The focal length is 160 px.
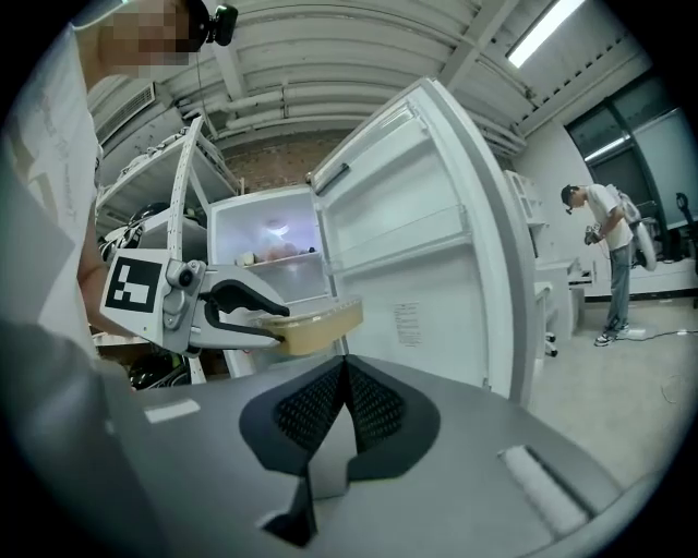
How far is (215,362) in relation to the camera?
2.908ft

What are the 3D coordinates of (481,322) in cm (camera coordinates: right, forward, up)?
(24.3, 24.9, -8.4)

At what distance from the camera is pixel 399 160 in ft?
1.025

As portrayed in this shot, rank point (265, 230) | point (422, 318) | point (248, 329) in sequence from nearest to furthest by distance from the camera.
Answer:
1. point (248, 329)
2. point (422, 318)
3. point (265, 230)

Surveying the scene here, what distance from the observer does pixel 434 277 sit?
0.308 meters

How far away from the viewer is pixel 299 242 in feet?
3.171

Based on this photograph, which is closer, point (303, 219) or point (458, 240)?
point (458, 240)

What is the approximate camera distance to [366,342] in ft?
1.494

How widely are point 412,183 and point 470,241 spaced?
17.2cm

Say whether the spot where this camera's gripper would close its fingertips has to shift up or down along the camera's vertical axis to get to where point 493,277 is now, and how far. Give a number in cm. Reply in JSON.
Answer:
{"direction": "up", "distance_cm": 5.1}

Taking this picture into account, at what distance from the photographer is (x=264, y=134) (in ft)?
3.769

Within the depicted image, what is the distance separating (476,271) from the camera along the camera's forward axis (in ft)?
0.819

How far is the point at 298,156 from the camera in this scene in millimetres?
1206

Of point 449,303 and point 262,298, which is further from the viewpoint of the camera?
point 449,303

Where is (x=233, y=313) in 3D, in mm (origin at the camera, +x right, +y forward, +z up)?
(-464, 582, -150)

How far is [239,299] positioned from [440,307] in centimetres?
35.0

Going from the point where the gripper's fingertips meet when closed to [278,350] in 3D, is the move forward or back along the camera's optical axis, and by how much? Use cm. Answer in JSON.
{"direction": "forward", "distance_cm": 7.7}

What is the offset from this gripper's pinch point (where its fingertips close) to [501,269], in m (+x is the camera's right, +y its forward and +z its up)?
(0.244, 0.097, 0.063)

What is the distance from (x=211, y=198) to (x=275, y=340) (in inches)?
50.86

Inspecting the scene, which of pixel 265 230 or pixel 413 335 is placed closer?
pixel 413 335

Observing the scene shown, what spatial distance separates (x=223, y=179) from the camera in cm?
80.1

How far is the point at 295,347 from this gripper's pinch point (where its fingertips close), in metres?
0.094

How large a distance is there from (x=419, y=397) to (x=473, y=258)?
0.915 feet

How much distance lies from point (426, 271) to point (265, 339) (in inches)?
11.98

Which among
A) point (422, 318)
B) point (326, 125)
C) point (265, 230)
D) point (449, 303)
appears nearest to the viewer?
point (449, 303)

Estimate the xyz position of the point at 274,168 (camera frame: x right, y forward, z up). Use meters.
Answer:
(-0.617, 1.160, 0.897)

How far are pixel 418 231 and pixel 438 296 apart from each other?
138mm
